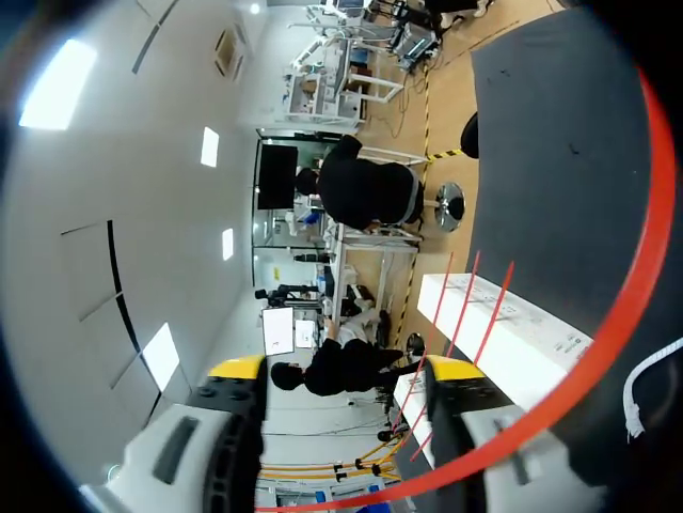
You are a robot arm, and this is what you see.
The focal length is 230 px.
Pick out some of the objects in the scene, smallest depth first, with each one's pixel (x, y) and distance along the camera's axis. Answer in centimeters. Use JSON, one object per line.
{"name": "white cardboard box", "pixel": [416, 401], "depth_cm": 32.8}
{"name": "round metal stool", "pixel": [449, 213], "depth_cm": 152.8}
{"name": "large black screen", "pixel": [278, 165], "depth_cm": 185.1}
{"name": "round metal stool", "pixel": [415, 344], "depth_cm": 188.6}
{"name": "white workbench", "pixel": [398, 241], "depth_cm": 210.1}
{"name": "white workbench", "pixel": [387, 89], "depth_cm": 253.4}

